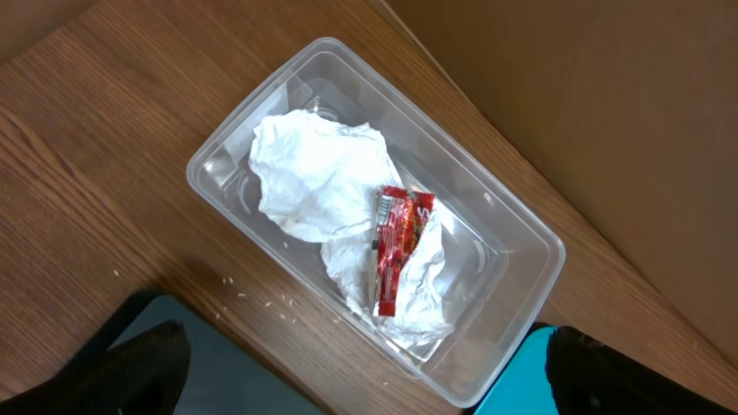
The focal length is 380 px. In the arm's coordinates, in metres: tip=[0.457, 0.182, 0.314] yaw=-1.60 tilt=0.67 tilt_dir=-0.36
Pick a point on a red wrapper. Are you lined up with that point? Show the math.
Red wrapper: at (406, 206)
Spot straight below the gripper: (292, 288)
Offset right in the image ≈ 0.113 m
Offset up in the image ≈ 0.088 m
Image right, in the arm's axes = (cos(yaw), sin(yaw)) = (cos(-1.60), sin(-1.60)) = (-0.029, -1.000)
Image up, in the arm's axes = (-sin(yaw), cos(yaw)) = (1.000, -0.029)
Move = offset right × image right + offset up × image up = 0.113 × (-0.029, -1.000) + 0.088 × (1.000, -0.029) = (0.085, -0.116) m
Target = tip + move = (0.457, 0.182) + (0.085, -0.116) = (0.542, 0.066) m
Length of the move = √(0.085² + (-0.116)²) = 0.144 m
Lined up (within 0.02 m)? 0.144 ≥ 0.02, so no
